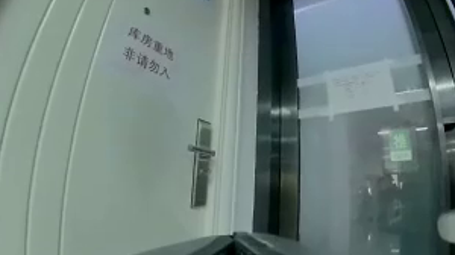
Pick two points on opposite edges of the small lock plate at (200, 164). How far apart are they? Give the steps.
Real size: about 33.2 cm
Opposite edges: (200, 119), (204, 205)
Apparent size = sqrt((204 - 200)^2 + (205 - 119)^2) = 86 px
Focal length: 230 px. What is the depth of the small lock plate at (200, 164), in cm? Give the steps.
Depth = focal length * real size / apparent size = 230 * 33.2 / 86 = 88.8 cm
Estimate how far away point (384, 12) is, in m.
1.030
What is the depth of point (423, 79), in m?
0.849
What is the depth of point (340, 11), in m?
1.195
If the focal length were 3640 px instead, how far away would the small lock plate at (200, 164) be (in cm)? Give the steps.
Depth = focal length * real size / apparent size = 3640 * 33.2 / 86 = 1405.2 cm
